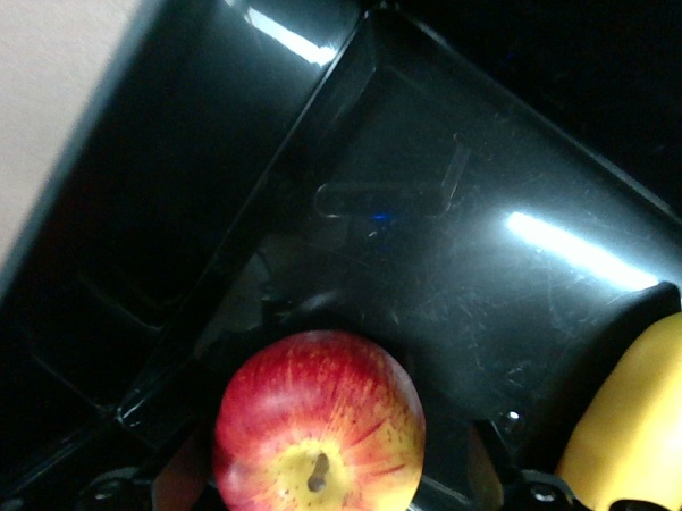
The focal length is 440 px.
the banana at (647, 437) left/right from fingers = 0.11 metres right
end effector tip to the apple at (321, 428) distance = 0.04 metres
